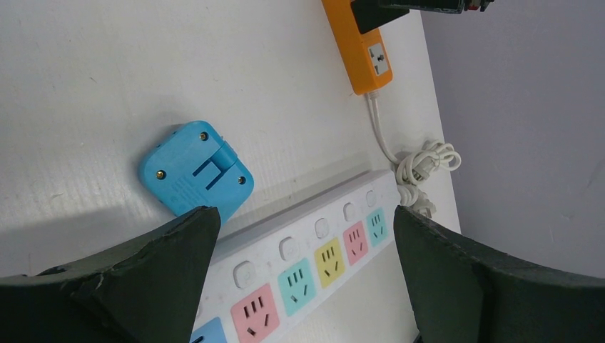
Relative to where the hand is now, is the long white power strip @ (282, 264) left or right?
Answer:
left
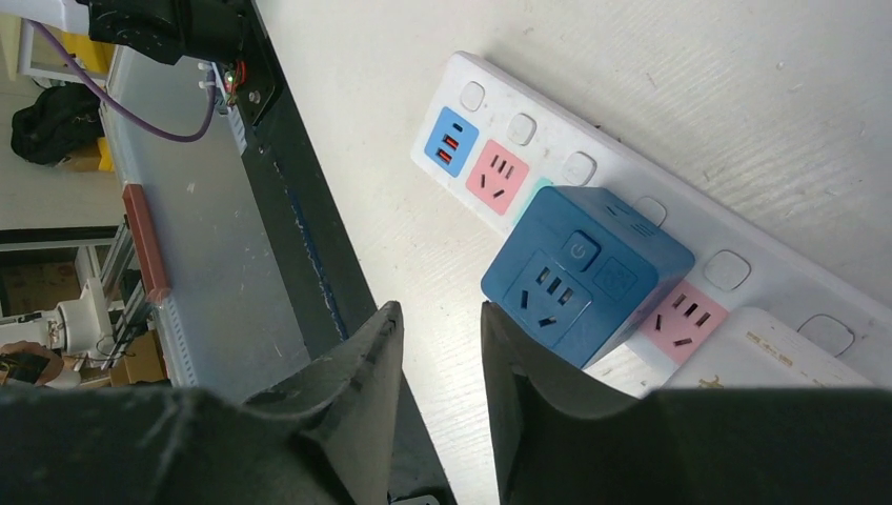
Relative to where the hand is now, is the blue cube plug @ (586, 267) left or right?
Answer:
right
